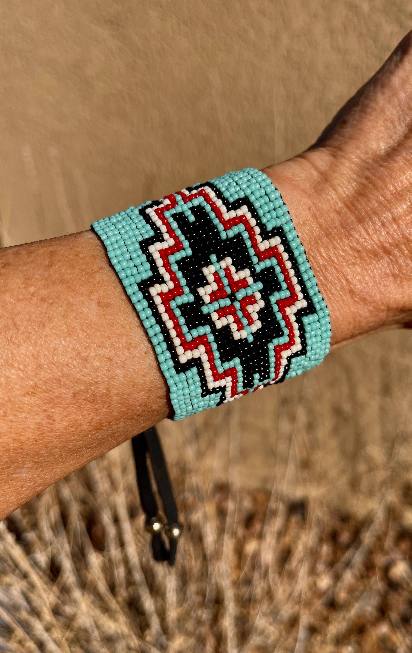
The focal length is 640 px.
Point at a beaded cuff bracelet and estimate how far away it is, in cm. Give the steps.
Pixel: (220, 287)
Opposite edges: (172, 195), (269, 383)
Size in the image = sqrt((269 - 172)**2 + (383 - 195)**2) = 212 px
Actual size ~ 5.3 cm
Distance = focal length * actual size / size in the image = 640 * 5.3 / 212 = 16.0 cm
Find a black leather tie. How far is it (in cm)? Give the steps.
Pixel: (149, 497)
Opposite edges: (143, 431), (171, 565)
Size in the image = sqrt((171 - 143)**2 + (565 - 431)**2) = 137 px
Actual size ~ 4.7 cm
Distance = focal length * actual size / size in the image = 640 * 4.7 / 137 = 22.0 cm
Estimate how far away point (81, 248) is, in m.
0.161
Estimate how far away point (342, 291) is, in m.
0.183
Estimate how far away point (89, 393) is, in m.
0.155
